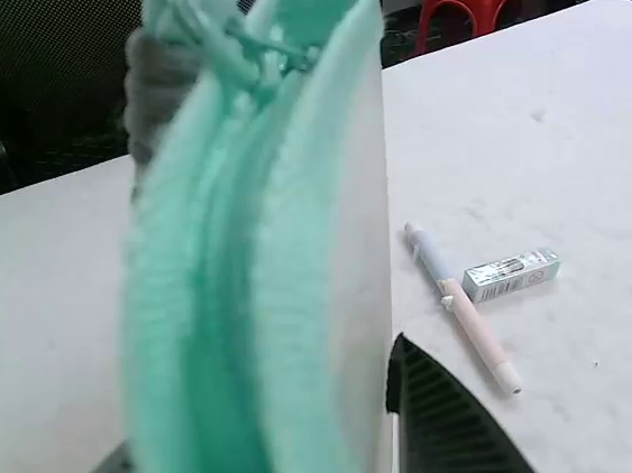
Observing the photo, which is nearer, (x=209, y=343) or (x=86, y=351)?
(x=209, y=343)

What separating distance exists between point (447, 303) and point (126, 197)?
271 mm

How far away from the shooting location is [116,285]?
0.348 m

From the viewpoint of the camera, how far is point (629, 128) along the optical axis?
0.440 m

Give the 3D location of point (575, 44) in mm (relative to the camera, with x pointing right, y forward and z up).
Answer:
(286, 570, 212)

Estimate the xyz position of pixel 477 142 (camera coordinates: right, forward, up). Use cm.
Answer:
(14.0, 44.5, 8.1)

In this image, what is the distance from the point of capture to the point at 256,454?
115 mm

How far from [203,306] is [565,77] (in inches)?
20.15

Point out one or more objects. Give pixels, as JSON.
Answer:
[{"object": "mint pouch", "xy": [254, 260]}]

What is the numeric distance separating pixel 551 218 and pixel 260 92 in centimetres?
29.2

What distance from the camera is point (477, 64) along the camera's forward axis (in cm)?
55.4

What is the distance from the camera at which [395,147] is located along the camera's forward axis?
1.472 ft

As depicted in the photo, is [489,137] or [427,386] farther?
[489,137]

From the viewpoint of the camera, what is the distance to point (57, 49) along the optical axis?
2.023 ft

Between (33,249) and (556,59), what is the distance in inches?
20.94

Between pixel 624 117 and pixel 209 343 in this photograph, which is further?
pixel 624 117

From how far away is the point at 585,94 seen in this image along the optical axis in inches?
19.19

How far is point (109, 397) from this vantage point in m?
0.286
